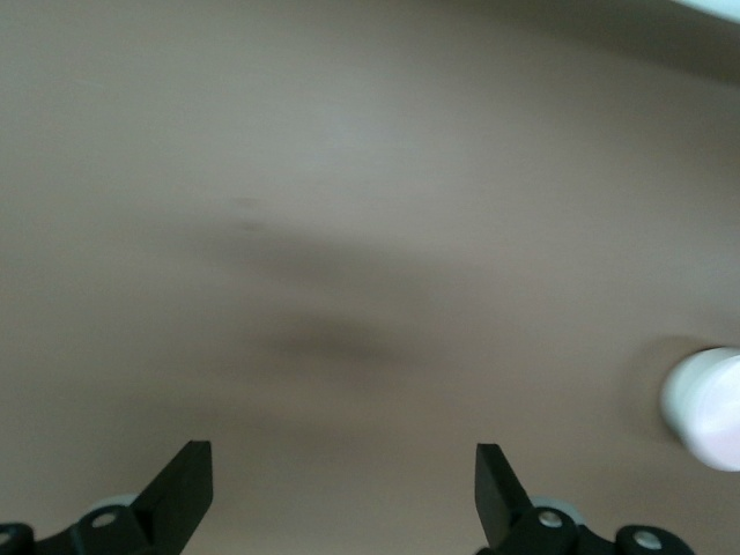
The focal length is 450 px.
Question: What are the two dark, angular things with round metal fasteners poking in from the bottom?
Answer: They look like the fingers of the robot's or hand-held gripper that carries the camera.

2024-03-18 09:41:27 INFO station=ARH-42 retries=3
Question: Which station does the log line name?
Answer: ARH-42

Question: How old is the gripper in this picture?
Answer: The photo can't show how old the gripper is.

Question: In this photo, does point column 337, row 206 lie less than 20 centimeters from the point the shot was taken from? (Y/N)
Answer: N

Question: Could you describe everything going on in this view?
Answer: A plain beige-grey surface fills most of the view, with soft, blurry shadows across it. Two black gripper fingers reach in from the bottom, and a rounded white object is partly cut off at the right edge. A bright patch shows in the top right corner.

Question: Checking: how far is point column 273, row 300 from my camera right now?
Answer: 42.1 centimeters

Question: From where this photo was taken, how far away is the spot at column 705, row 408?
Answer: 44.8 centimeters

